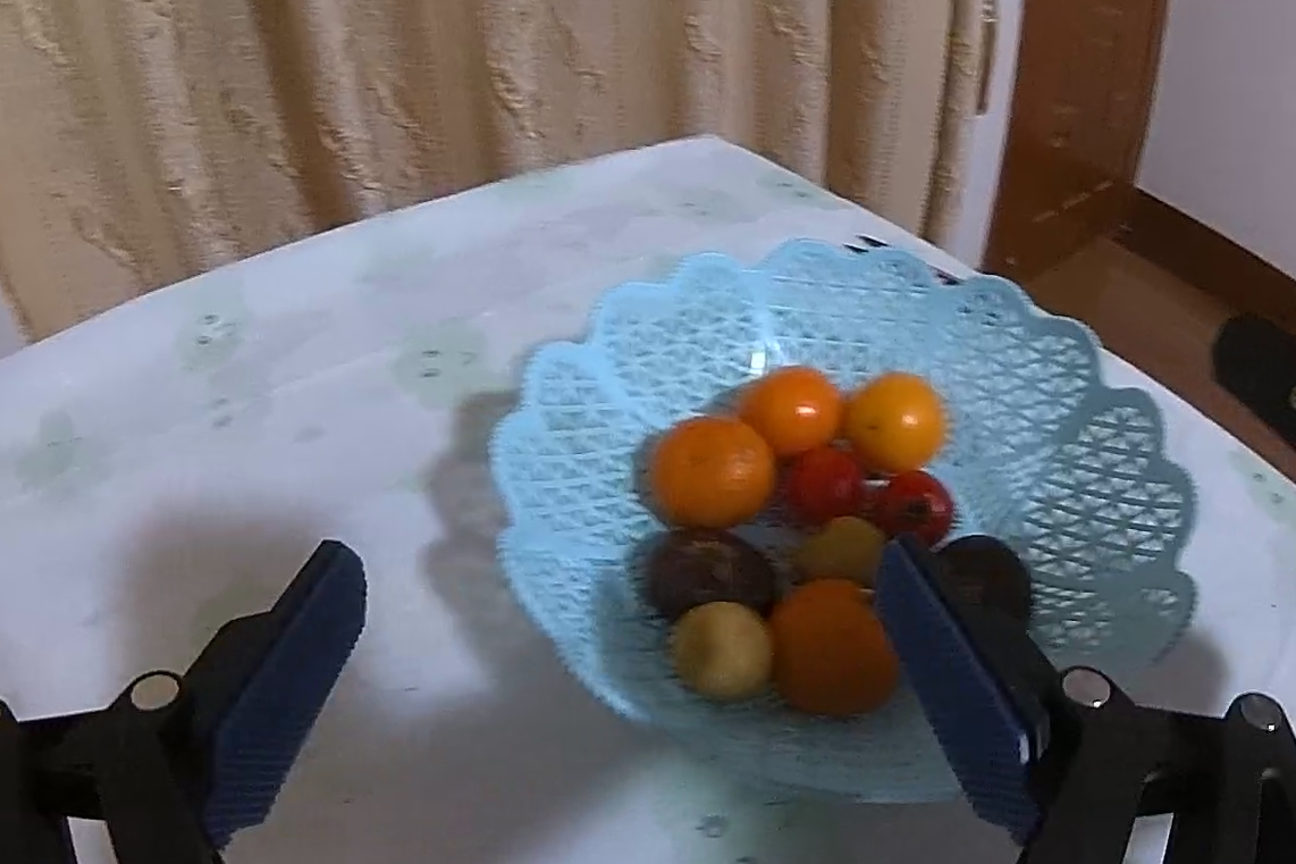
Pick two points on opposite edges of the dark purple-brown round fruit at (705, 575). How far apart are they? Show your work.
Real span: about 3.8 cm
Edge pixels: (645, 575), (774, 575)
Span in pixels = 774 - 645 = 129 px
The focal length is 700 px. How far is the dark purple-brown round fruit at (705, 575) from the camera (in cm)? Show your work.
Depth = focal length * real span / span in pixels = 700 * 3.8 / 129 = 20.6 cm
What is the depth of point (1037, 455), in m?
0.223
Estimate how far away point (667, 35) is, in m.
0.705
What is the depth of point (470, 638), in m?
0.207
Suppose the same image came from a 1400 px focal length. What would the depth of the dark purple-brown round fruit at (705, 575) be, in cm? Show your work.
Depth = focal length * real span / span in pixels = 1400 * 3.8 / 129 = 41.2 cm
